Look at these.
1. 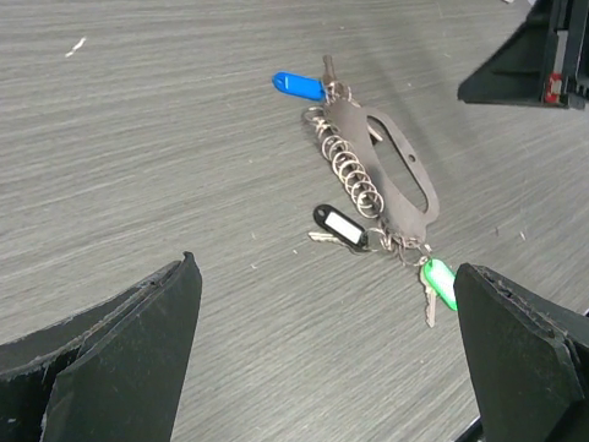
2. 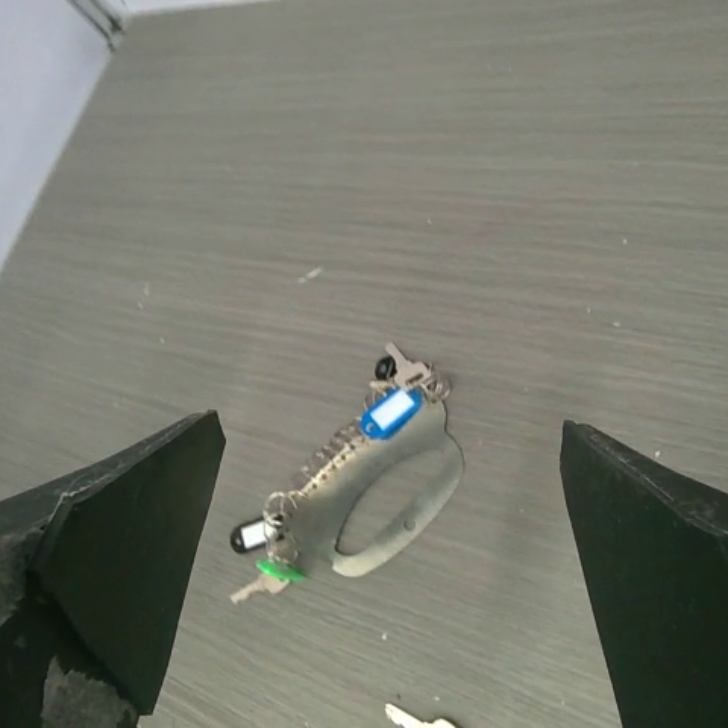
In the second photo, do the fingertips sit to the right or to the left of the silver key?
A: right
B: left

A

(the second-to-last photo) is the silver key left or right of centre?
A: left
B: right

B

